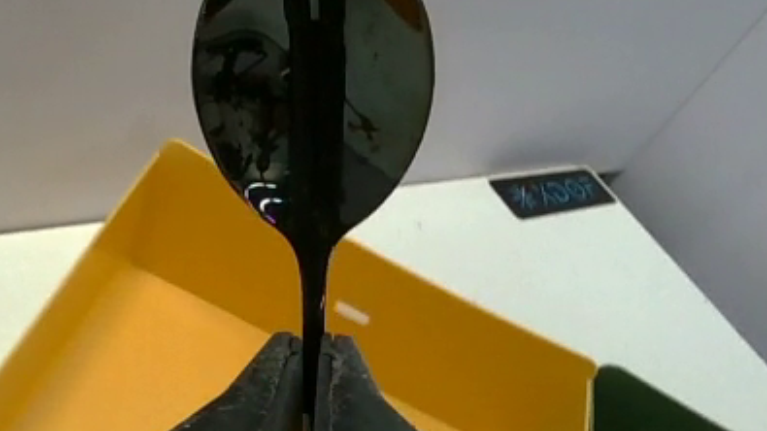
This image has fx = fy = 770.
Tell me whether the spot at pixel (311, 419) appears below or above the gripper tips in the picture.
The spot at pixel (311, 419) appears below the gripper tips in the picture.

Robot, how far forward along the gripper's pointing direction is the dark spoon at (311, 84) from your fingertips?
That'd be 20 mm.

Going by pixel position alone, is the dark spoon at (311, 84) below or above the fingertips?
The dark spoon at (311, 84) appears above the fingertips in the photo.

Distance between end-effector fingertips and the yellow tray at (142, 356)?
Around 153 mm, I'd say.

